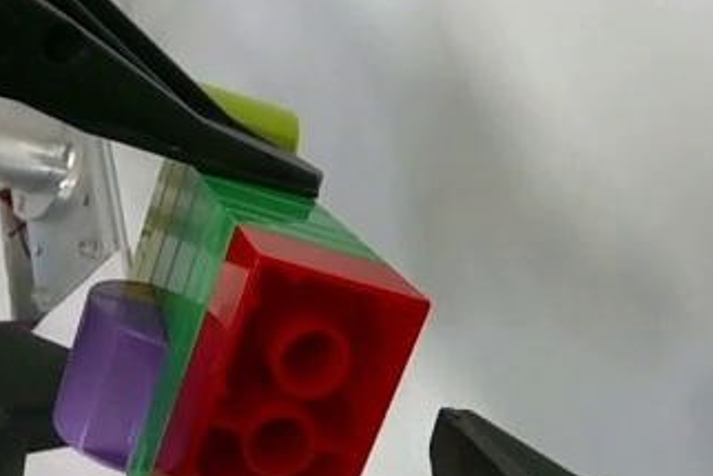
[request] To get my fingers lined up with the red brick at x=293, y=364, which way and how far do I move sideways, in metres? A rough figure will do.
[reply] Something like 0.01 m to the right.
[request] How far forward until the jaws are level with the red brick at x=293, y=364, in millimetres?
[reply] Approx. 6 mm.
